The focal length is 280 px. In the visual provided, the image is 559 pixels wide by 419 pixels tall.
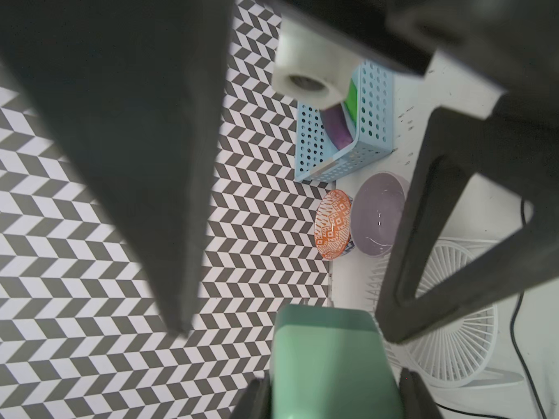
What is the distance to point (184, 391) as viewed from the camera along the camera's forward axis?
17.51 inches

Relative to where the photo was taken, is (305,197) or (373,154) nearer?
(373,154)

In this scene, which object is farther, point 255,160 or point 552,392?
point 255,160

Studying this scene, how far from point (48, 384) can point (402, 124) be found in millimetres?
598

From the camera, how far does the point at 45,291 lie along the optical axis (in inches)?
15.35

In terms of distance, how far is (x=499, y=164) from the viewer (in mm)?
70

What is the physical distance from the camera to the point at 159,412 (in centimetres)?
8.4

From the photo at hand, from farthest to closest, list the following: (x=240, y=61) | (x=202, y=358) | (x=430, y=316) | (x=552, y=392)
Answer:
(x=240, y=61) > (x=202, y=358) > (x=552, y=392) > (x=430, y=316)

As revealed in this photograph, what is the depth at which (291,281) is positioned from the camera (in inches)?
21.78

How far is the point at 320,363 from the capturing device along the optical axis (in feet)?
0.254

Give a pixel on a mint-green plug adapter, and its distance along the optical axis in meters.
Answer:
[331,376], 0.075 meters

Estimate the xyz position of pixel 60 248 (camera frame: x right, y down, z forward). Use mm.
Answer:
(-296, 52, 402)

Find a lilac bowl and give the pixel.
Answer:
[379,218]

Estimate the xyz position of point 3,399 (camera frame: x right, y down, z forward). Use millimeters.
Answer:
(-330, 214, 350)

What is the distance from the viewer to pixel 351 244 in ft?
1.575

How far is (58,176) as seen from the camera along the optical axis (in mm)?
413

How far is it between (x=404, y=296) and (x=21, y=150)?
1.630ft

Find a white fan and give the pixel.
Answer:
(459,347)

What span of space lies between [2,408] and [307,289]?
451 mm

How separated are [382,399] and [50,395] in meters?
0.479
